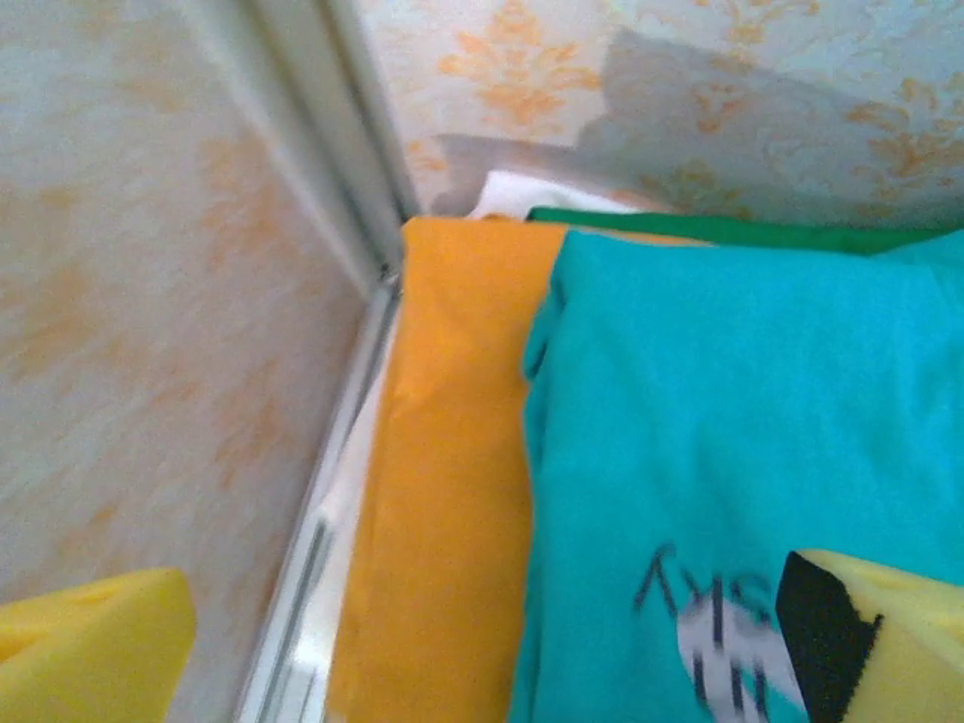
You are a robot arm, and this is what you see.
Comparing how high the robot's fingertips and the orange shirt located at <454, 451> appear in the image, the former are lower.
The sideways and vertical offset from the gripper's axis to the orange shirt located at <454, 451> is 1.0 cm left and 4.7 cm down.
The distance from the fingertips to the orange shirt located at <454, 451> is 11.5 cm.
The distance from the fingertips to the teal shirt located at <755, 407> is 11.3 cm.
